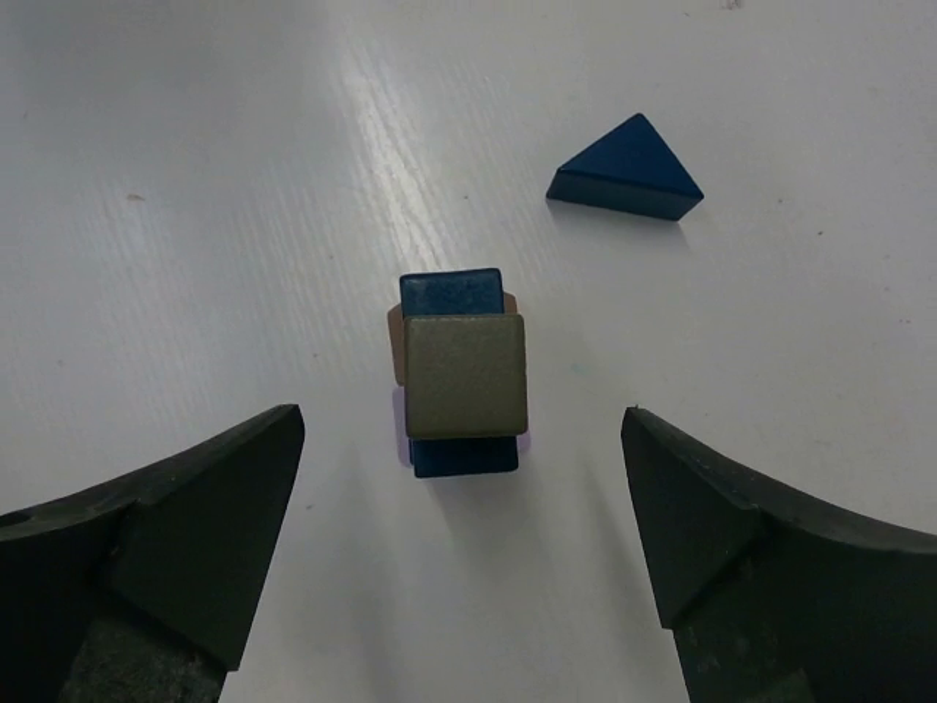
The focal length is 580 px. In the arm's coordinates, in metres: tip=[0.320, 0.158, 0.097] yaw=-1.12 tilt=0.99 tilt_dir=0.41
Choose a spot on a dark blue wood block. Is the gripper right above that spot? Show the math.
Dark blue wood block: pixel (437, 457)
Going straight down, the gripper lands at: (458, 421)
Error right in the picture ≈ -0.005 m
Error up in the picture ≈ -0.011 m
Picture right, in the arm's axes = (cos(yaw), sin(yaw)) = (cos(-1.12), sin(-1.12)) = (0.436, -0.900)
Picture up, in the arm's axes = (-sin(yaw), cos(yaw)) = (0.900, 0.436)
Move = error right * picture right + error up * picture up = -0.005 * (0.436, -0.900) + (-0.011) * (0.900, 0.436) = (-0.012, 0.000) m
New position = tip + move = (0.320, 0.158) + (-0.012, 0.000) = (0.308, 0.158) m
Length of the move = sqrt((-0.012)^2 + 0.000^2) = 0.012 m
Lined up (within 0.02 m)? 0.012 < 0.02, so yes
